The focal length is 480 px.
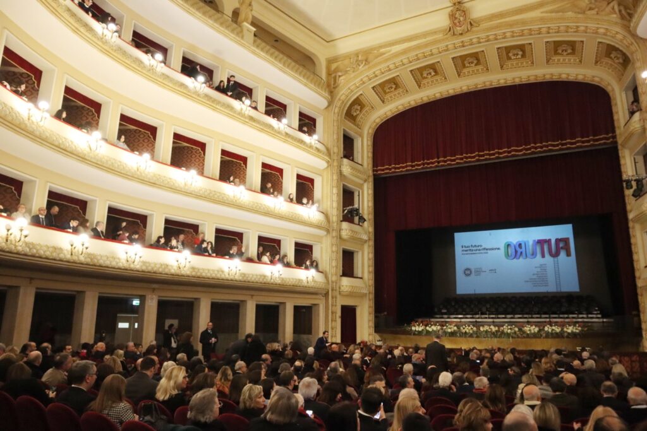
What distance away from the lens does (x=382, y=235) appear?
65.3 feet

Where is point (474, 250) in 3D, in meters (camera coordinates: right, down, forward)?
(6.32, 1.48, 19.95)

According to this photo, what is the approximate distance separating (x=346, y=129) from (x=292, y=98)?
2958mm

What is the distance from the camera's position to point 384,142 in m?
20.0

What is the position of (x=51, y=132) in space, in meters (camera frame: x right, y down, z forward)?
(-5.52, -1.69, 9.65)

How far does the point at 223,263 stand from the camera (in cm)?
1379

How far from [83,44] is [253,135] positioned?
5.93 m

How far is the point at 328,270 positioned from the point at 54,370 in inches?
505

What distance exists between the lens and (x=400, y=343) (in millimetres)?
17656

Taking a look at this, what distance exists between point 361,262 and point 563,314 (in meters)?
7.61

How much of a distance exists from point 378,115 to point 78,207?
12.7 meters

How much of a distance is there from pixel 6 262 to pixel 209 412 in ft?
26.6

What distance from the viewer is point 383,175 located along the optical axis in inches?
777

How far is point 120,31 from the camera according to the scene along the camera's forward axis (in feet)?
40.6

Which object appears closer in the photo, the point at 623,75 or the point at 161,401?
the point at 161,401

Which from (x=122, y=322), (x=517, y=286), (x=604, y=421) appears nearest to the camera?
(x=604, y=421)

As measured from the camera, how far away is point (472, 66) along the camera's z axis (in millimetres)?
17844

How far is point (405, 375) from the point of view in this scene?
19.2 ft

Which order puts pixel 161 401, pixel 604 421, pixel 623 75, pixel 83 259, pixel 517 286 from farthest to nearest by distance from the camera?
1. pixel 517 286
2. pixel 623 75
3. pixel 83 259
4. pixel 161 401
5. pixel 604 421

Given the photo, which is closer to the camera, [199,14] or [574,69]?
[199,14]

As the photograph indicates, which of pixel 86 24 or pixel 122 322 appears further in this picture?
pixel 122 322

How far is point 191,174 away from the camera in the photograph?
43.5 ft

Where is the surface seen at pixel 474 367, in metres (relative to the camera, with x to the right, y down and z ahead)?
(2.63, 2.66, 8.32)
